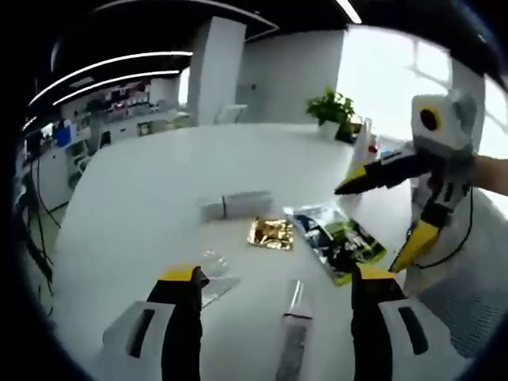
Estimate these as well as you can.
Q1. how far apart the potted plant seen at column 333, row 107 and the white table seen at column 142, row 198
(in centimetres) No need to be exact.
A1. 111 centimetres

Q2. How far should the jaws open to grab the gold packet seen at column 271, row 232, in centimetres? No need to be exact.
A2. 6 centimetres

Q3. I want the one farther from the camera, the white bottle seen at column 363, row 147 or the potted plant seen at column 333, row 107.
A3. the potted plant

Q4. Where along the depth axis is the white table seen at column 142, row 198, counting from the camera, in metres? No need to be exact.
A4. 0.26 metres

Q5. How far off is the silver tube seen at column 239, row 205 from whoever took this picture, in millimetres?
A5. 255 millimetres

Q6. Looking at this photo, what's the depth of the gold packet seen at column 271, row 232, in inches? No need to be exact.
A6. 9 inches

